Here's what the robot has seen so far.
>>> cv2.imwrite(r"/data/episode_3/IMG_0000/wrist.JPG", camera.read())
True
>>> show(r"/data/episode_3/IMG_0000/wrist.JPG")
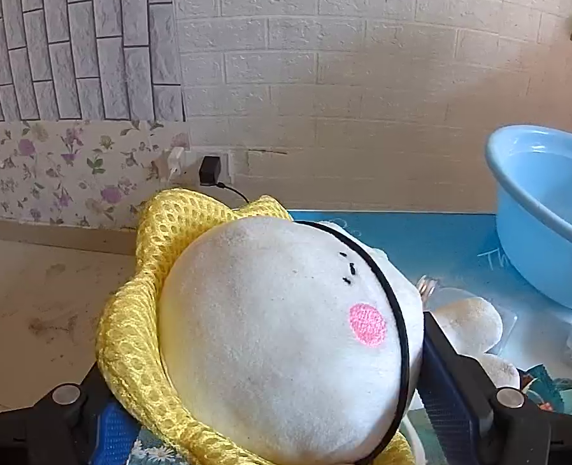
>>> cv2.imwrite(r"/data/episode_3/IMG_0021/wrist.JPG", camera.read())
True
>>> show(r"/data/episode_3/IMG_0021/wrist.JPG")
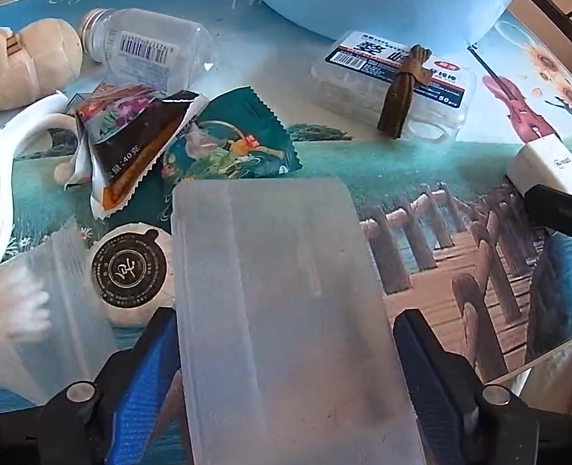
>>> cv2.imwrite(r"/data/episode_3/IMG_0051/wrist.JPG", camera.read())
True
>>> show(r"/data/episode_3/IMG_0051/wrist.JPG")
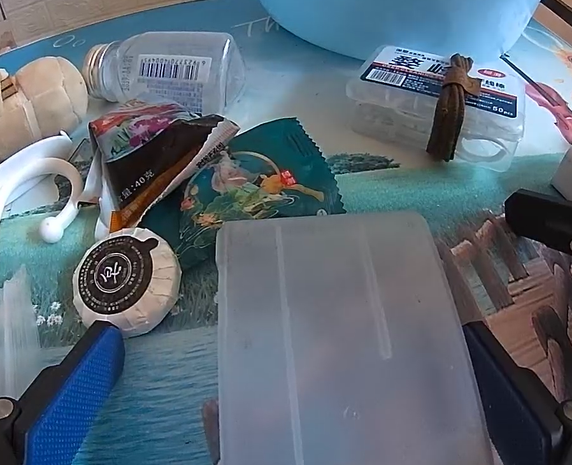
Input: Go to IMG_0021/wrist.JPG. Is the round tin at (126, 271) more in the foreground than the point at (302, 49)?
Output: Yes
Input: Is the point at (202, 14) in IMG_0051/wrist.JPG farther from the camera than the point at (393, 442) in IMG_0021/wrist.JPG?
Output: Yes
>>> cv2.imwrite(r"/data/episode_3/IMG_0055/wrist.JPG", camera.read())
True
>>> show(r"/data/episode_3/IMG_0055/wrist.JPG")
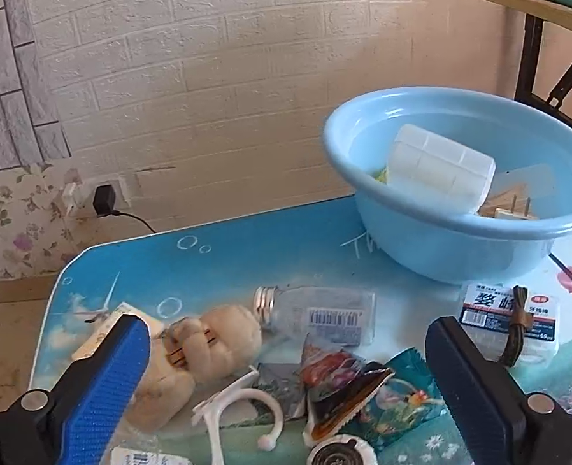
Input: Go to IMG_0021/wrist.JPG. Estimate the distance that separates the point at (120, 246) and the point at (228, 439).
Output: 84 mm
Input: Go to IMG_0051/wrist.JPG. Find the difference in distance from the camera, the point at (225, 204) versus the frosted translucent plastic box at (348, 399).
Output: 53 mm
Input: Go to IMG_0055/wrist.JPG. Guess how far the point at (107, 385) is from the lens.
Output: 82 mm
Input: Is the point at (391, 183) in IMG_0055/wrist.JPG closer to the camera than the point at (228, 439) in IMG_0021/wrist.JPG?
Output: No
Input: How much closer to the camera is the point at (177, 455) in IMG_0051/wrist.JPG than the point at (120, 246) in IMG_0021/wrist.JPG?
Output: 45 mm
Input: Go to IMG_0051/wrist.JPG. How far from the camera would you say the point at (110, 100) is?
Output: 182 mm
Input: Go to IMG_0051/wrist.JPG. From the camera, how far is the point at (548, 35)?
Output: 278 mm
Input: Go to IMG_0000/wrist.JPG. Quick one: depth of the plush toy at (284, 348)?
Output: 81 mm
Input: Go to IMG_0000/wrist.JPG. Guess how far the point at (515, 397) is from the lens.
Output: 72 mm
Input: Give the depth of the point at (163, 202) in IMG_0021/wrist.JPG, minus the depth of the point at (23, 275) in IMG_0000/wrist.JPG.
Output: -902 mm
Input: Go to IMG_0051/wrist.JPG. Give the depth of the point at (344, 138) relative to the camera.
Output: 172 mm
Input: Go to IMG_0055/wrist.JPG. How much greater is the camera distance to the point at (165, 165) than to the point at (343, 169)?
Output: 586 mm
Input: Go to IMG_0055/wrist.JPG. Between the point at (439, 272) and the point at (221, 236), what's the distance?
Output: 201 mm
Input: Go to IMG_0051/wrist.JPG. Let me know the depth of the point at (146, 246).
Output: 124 mm
